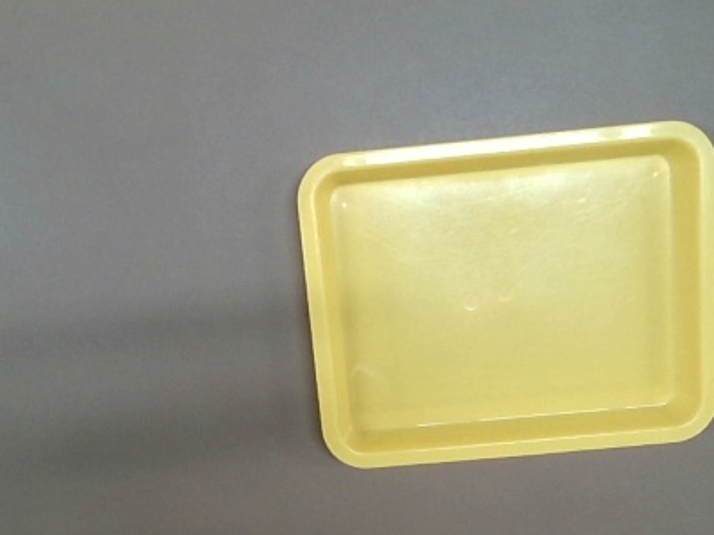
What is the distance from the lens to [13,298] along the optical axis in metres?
0.596

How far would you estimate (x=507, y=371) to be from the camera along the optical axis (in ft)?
1.966

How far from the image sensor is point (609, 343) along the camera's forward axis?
1.957 feet

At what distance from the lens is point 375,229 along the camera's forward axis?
59.0cm

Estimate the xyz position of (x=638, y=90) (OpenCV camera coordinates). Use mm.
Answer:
(228, -143, 577)

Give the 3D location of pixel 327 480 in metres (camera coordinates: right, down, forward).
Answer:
(-0.027, 0.192, 0.608)

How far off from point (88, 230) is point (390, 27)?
0.304 metres

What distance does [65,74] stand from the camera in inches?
22.82

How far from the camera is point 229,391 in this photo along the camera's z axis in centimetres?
60.2

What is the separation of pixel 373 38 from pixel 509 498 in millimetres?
413

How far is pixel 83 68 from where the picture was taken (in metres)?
0.579

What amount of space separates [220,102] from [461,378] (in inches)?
12.23

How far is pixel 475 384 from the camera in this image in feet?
1.970

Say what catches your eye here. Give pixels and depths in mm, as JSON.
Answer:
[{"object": "yellow tray", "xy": [507, 295], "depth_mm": 594}]

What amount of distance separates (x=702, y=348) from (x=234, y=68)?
1.486 ft
